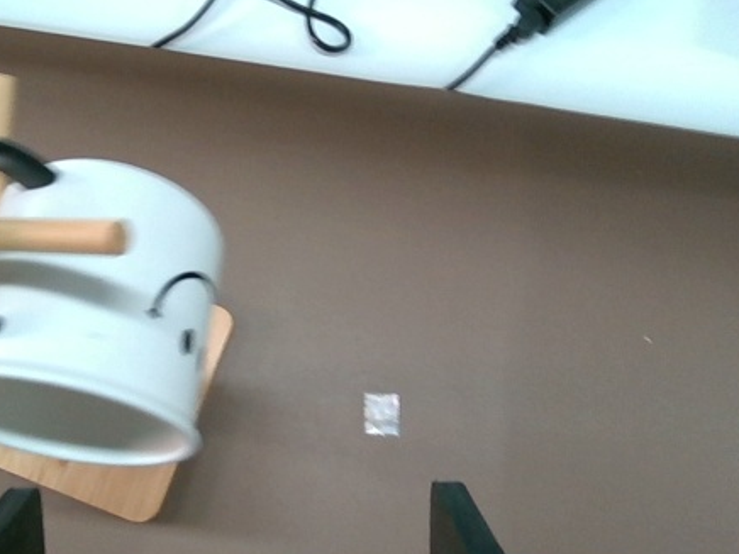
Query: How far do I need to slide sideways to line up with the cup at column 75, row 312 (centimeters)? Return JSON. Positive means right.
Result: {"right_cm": -5.3}
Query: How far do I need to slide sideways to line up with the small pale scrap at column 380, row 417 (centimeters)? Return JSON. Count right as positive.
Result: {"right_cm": 8.2}
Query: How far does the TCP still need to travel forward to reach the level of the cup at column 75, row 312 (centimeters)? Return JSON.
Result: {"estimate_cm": 3.9}
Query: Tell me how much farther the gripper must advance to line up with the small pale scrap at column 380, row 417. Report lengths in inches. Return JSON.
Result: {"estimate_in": 12.2}
